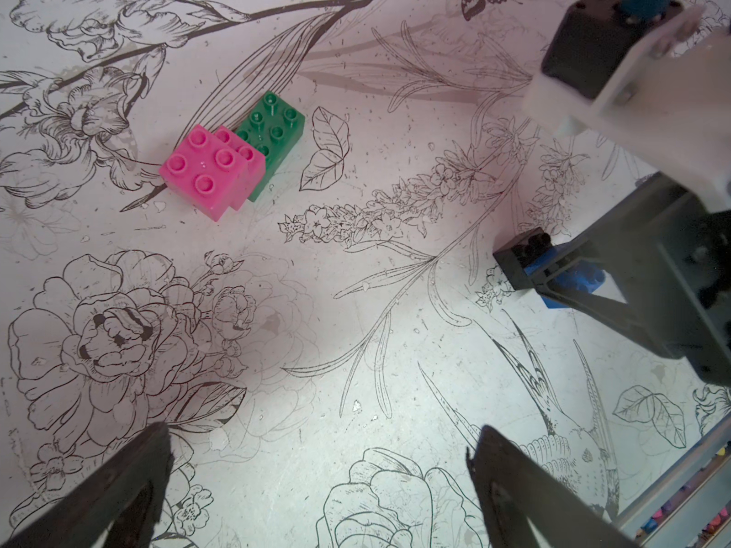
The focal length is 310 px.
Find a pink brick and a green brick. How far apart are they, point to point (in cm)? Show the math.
Pink brick: pixel (202, 168), depth ≈ 15.4 cm
Green brick: pixel (275, 125), depth ≈ 20.2 cm
Difference in the image plane ≈ 5.0 cm
Depth difference = 20.2 - 15.4 = 4.8 cm
Distance = sqrt(difference in the image plane^2 + depth difference^2) = sqrt(5.0^2 + 4.8^2) = 6.9 cm
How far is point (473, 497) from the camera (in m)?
0.205
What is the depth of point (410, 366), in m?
0.214
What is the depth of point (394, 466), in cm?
20.1
